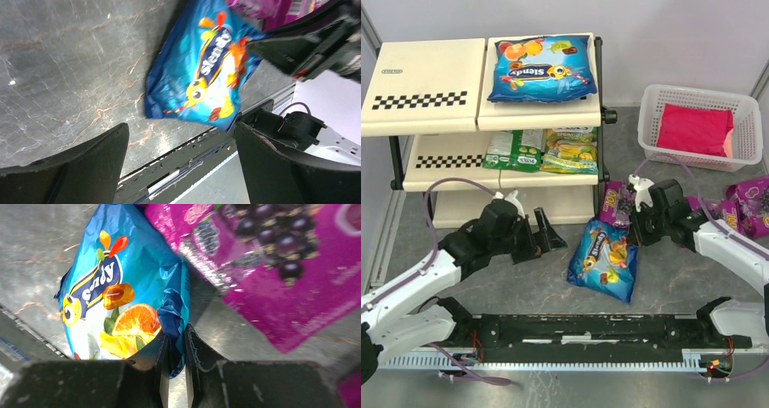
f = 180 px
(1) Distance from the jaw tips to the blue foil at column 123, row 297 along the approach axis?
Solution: Approx. 1.3 centimetres.
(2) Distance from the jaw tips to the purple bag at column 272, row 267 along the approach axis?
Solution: Approx. 1.1 centimetres.
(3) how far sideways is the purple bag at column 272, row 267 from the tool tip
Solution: Right 6.0 centimetres.
